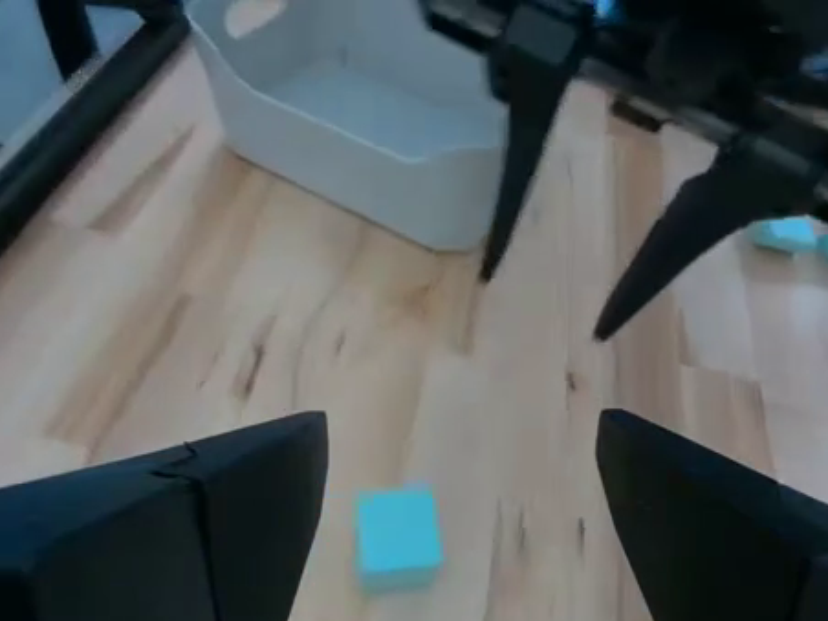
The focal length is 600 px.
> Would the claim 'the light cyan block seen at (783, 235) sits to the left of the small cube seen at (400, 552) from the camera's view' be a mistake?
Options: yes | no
yes
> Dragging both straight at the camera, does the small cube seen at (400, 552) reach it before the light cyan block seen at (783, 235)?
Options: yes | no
yes
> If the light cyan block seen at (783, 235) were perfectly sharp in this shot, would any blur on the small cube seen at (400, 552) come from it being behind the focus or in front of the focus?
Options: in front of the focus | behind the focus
in front of the focus
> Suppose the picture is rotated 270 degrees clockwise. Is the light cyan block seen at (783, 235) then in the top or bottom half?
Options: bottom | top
top
